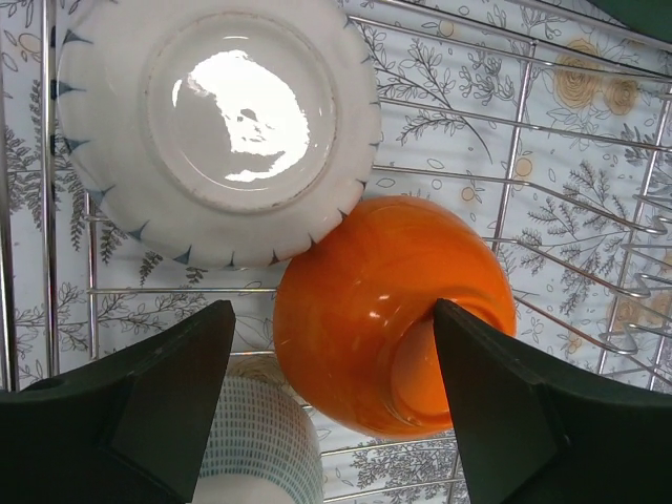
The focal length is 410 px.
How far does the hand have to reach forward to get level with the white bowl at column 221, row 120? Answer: ~20 mm
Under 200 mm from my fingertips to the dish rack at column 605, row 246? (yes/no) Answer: No
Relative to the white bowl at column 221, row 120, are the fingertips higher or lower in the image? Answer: Lower
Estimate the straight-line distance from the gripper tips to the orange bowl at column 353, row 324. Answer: ~9 mm
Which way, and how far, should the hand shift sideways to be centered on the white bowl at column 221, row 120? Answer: Left 31 mm
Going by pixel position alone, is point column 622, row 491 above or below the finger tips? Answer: Below
